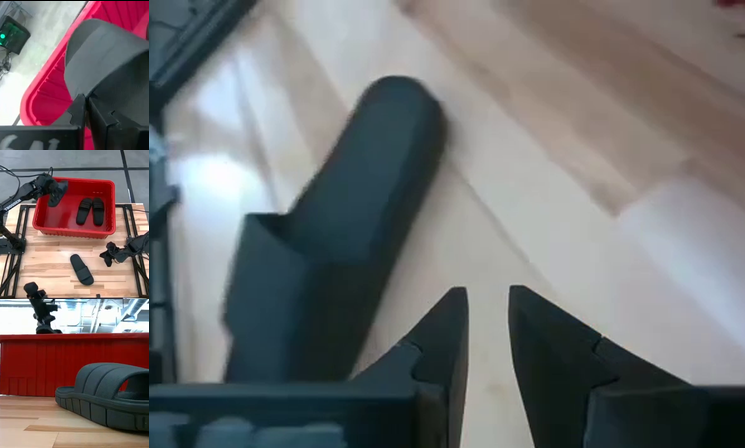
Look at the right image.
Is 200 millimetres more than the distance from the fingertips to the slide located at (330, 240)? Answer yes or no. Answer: Yes
